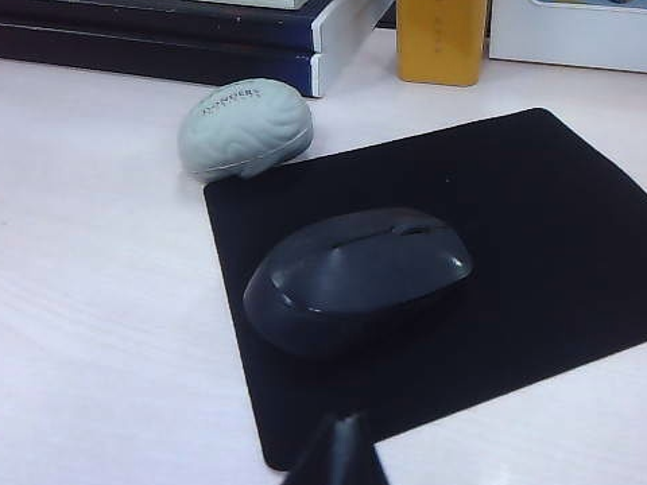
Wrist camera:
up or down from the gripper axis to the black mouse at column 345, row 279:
Down.
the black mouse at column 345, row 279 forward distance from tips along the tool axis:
12 cm.
